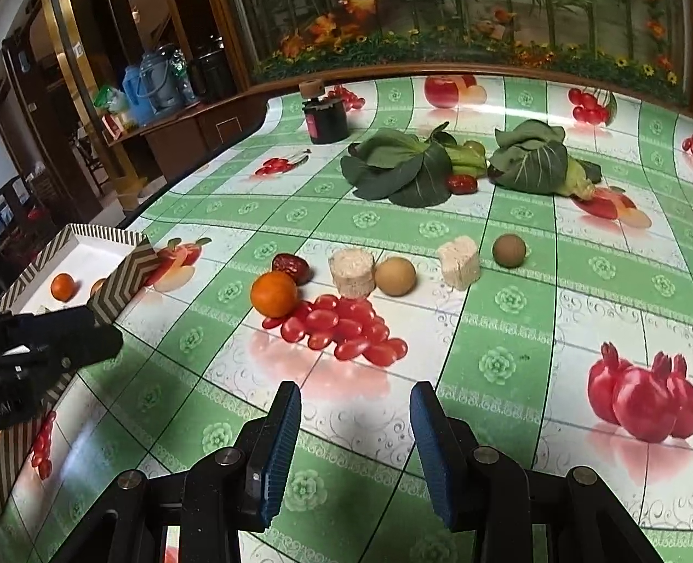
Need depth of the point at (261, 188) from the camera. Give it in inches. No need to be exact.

About 15 inches.

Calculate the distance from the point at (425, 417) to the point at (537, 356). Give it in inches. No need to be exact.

About 4 inches.

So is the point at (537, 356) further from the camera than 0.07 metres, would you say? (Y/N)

Y.

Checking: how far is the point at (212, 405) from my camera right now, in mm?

About 179 millimetres.

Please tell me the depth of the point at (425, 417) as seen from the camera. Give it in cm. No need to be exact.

About 10 centimetres.

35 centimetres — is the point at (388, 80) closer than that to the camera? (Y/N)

N.

